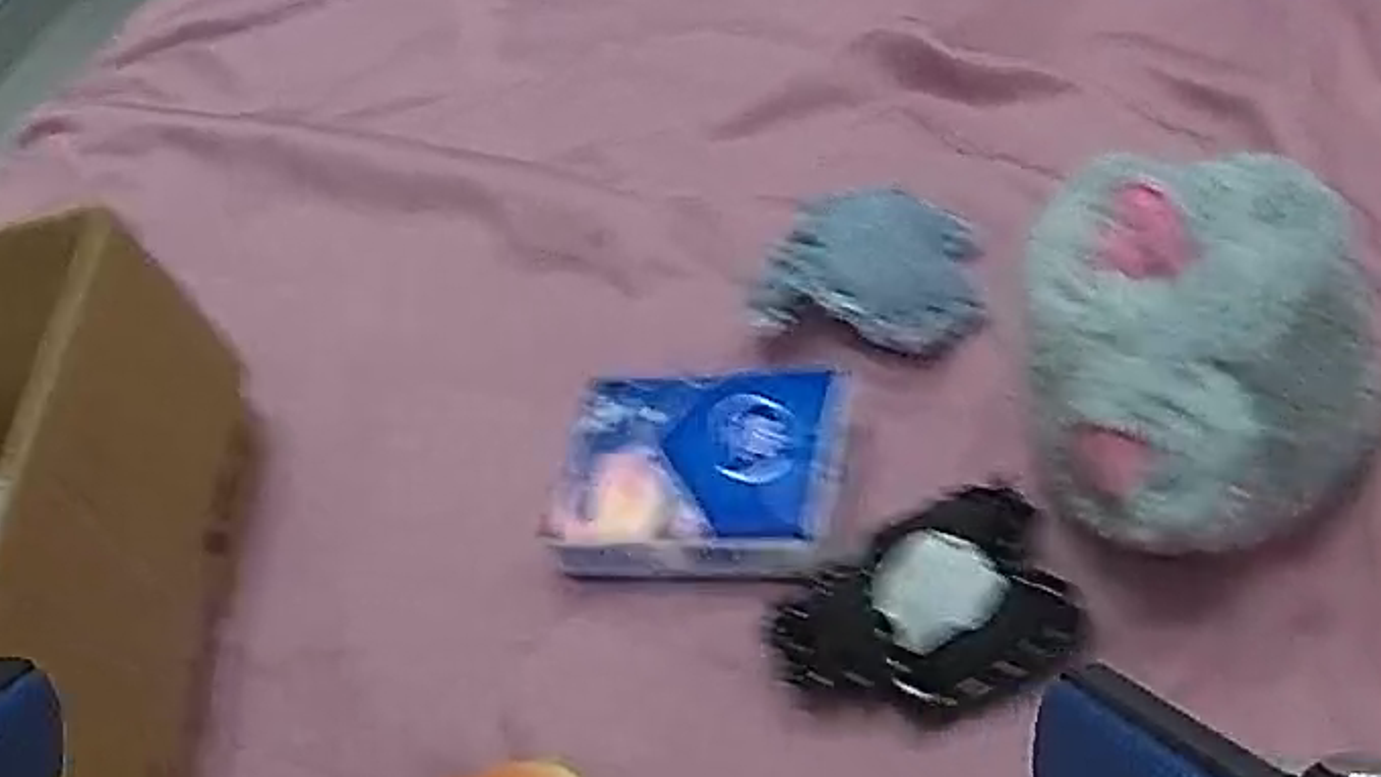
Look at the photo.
If this photo were mirrored left to right, would the grey plush end up on the right half? Return JSON. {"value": "no"}
Which way, left or right, should the robot turn its wrist to bring the open cardboard box at (137, 432) to the middle of the picture? Return JSON. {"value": "left"}
Where would the grey plush land, bottom or top, once the image is given a quarter-turn clockwise? Return JSON. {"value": "bottom"}
Suppose another picture is butted against this photo's right edge. Is the open cardboard box at (137, 432) nearer that shared border than the opposite edge? Return JSON. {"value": "no"}
